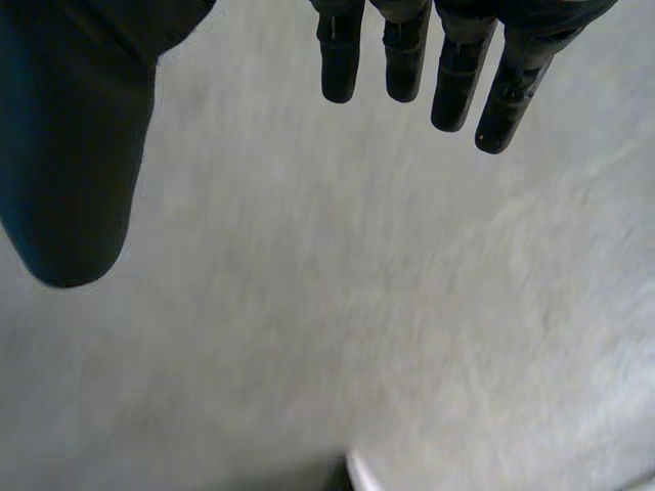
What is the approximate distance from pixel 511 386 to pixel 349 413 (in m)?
0.482

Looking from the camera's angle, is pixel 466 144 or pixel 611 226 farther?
pixel 611 226

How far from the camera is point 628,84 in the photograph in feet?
2.466

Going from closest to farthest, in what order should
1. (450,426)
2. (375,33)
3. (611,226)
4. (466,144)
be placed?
(375,33)
(466,144)
(611,226)
(450,426)

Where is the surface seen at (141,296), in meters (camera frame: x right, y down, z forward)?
(-0.333, 0.099, 0.733)

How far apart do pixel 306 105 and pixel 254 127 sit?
0.089 metres

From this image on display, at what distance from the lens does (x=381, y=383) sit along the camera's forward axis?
1.006 m

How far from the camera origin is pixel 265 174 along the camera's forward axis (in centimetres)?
67.5

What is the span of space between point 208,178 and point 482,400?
38.57 inches

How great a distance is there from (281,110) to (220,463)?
2.912 ft

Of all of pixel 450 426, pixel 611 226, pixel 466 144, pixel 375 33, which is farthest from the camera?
pixel 450 426

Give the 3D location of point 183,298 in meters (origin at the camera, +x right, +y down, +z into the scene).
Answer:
(-0.263, 0.105, 0.756)

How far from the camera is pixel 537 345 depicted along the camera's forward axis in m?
1.079

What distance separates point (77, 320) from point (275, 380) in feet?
1.391

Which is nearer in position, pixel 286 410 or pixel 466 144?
pixel 466 144

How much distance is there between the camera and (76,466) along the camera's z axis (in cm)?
91.1

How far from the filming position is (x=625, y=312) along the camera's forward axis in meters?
1.100

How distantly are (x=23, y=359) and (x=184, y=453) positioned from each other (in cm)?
43.5

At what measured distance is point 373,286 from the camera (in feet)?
2.777

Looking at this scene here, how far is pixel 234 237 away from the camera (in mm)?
719

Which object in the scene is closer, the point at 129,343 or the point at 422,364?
the point at 129,343

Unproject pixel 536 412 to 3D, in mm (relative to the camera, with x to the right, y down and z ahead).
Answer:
(666, 534, 1250)

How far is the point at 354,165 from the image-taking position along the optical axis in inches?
27.65
